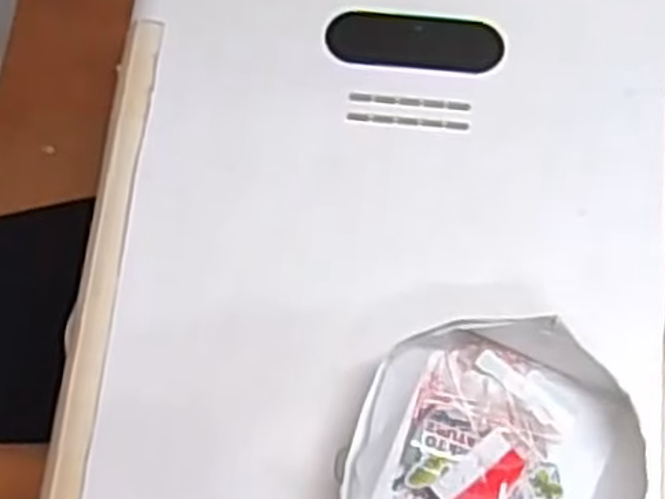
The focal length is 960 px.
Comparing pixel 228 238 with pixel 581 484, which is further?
pixel 228 238

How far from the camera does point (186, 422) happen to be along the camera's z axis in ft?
1.918

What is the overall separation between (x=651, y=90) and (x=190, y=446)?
0.392 meters

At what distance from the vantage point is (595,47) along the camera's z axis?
685 millimetres

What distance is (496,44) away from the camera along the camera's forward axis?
2.259 ft

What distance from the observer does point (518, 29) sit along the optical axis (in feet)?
2.269

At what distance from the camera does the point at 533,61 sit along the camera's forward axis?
0.680 metres

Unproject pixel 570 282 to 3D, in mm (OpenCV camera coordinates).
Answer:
(154, 22, 621)

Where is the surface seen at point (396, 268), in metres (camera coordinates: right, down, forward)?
(0.042, 0.013, 0.627)

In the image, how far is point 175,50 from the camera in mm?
691

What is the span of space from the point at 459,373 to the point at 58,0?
57.1 cm

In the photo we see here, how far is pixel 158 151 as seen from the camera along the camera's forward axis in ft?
2.161

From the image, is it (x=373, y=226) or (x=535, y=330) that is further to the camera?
(x=373, y=226)

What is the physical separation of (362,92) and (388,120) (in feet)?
0.091

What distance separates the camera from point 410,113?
0.670 meters

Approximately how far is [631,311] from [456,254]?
11.7 cm

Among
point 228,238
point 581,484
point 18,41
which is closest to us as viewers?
point 581,484

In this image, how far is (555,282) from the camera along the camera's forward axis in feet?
2.039

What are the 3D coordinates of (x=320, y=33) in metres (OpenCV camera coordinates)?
(-0.008, -0.150, 0.695)

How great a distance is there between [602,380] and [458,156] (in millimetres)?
191

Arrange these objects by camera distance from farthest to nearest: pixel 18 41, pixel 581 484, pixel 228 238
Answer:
pixel 18 41, pixel 228 238, pixel 581 484

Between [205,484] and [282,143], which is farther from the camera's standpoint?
[282,143]

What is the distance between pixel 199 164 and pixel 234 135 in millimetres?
31
